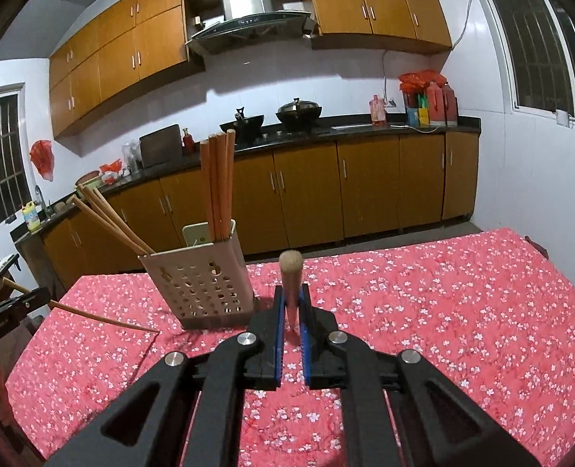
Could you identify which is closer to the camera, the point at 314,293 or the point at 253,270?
the point at 314,293

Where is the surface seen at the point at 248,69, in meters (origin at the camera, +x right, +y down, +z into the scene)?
(-0.313, -1.281, 1.505)

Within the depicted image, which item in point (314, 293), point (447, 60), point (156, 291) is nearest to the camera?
point (314, 293)

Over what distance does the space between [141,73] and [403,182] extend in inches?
78.46

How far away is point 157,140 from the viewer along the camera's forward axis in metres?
1.664

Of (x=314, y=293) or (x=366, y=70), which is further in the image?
(x=366, y=70)

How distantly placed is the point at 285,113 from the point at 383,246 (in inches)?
43.23

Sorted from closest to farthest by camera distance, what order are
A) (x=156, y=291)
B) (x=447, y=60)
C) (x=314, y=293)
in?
(x=314, y=293) → (x=156, y=291) → (x=447, y=60)

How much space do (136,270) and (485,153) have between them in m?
2.875

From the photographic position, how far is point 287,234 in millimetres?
1536

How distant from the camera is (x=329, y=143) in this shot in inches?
50.10

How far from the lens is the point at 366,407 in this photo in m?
0.047

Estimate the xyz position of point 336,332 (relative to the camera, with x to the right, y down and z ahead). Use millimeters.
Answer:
(18, 37, 81)

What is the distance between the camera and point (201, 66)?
1388 mm

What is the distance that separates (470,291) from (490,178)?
1.574 meters

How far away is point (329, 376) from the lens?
0.064 meters

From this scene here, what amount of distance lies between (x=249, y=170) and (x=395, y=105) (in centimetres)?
136.7

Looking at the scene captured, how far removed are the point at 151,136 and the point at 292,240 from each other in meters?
1.483

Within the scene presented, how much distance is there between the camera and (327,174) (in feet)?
4.440

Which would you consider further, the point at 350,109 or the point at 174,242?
the point at 350,109

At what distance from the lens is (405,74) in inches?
57.44

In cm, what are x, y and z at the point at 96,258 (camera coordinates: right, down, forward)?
(-149.6, 19.6, 138.6)

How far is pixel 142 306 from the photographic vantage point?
37.6 centimetres
